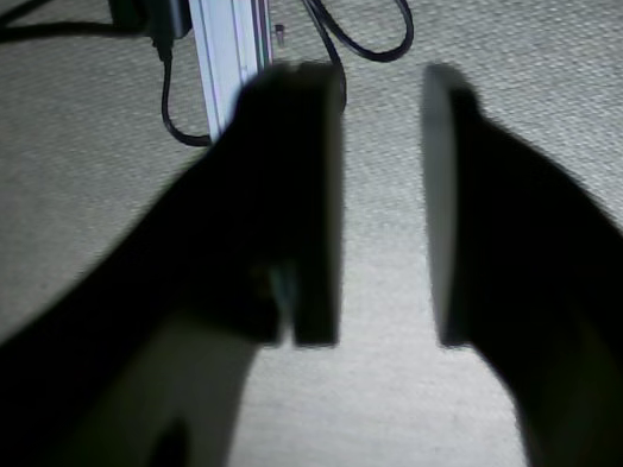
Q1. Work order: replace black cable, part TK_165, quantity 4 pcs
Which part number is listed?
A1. TK_165

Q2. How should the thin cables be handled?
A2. Move them gently, without pulling or snagging them on the gripper.

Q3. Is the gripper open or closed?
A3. Open, with a gap between the fingers.

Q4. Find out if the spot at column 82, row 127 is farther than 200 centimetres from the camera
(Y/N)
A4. N.

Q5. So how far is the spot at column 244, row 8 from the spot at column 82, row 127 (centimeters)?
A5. 41.9 centimetres.

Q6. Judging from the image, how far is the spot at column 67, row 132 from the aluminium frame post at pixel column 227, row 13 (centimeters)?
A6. 43.1 centimetres.

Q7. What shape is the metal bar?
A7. It is long, straight and narrow.

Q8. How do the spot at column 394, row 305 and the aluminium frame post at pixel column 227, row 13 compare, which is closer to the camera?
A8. The aluminium frame post at pixel column 227, row 13.

